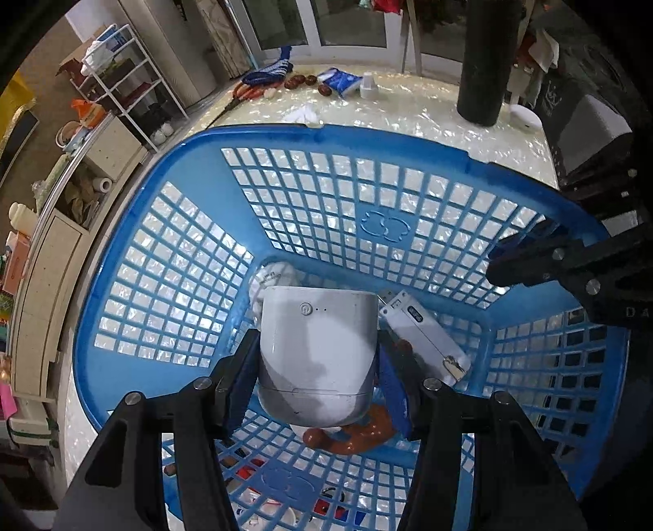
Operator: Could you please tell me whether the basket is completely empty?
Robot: No, it holds several items.
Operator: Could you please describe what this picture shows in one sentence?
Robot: Black gripper jaws reach into a blue plastic basket holding a white rounded container and a few other items, set on a shiny, light-coloured surface in a cluttered room.
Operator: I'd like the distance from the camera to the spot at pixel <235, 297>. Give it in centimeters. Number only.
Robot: 21.4
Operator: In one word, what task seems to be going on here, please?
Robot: Grasping
